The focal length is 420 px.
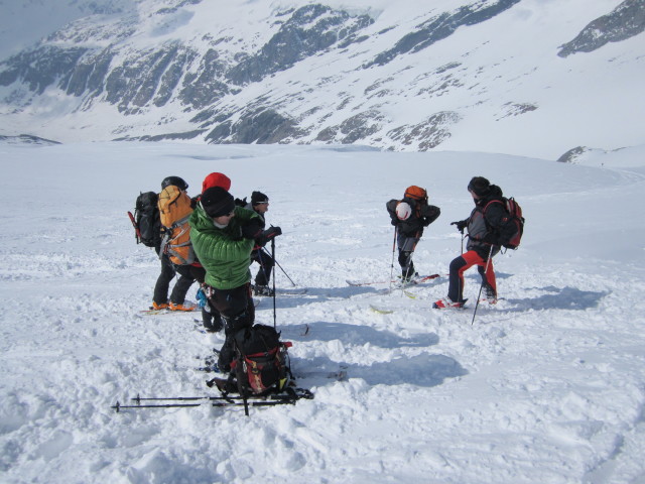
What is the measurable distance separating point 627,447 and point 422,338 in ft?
7.48

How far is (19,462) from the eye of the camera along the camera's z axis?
2.95m

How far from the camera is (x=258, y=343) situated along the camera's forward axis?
3.64 metres

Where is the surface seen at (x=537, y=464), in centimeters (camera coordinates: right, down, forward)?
(141, 146, 278)

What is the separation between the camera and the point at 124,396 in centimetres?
372

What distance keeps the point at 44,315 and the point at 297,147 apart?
3332cm

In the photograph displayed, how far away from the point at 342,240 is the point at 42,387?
7.87 meters

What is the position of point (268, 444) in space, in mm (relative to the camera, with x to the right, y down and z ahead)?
(-396, 1485, 3117)

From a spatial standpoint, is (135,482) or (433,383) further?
(433,383)

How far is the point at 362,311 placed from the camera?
5820 mm

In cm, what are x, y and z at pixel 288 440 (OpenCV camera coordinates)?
(-25, 148, 316)

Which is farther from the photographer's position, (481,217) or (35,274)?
(35,274)

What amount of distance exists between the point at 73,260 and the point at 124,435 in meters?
7.32

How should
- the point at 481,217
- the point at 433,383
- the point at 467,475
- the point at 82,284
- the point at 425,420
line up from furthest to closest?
1. the point at 82,284
2. the point at 481,217
3. the point at 433,383
4. the point at 425,420
5. the point at 467,475

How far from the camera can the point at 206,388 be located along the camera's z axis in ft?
13.0

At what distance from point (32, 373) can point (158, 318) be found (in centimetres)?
184

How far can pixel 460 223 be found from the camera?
6094 mm

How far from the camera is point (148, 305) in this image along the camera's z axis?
646cm

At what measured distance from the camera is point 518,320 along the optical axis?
5.31 metres

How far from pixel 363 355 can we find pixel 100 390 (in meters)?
2.52

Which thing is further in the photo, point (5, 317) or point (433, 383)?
point (5, 317)

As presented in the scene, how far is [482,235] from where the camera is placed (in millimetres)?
5477

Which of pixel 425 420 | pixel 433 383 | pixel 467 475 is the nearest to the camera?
pixel 467 475
